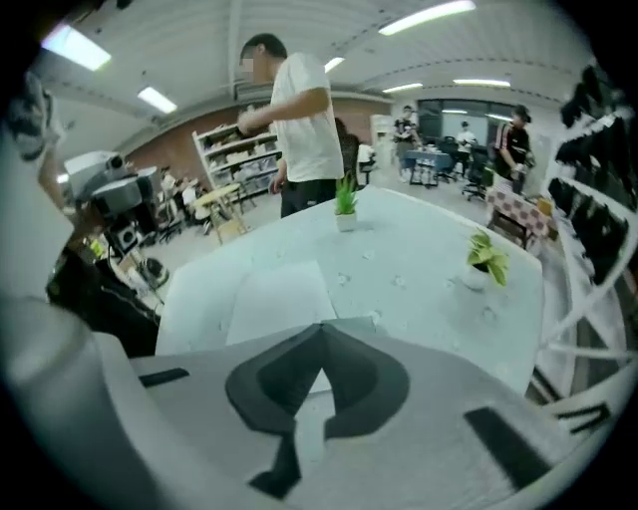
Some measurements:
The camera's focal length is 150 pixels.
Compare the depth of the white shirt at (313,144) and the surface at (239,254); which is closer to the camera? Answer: Closer: the surface at (239,254)
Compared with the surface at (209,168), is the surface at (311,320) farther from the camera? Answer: No
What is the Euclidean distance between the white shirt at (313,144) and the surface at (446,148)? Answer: approx 4.11 m
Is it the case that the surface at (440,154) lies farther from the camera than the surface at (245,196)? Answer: No
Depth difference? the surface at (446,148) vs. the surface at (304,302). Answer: Roughly 2.32 m.
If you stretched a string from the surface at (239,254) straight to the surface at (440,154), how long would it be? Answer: Roughly 3.51 m in a straight line.
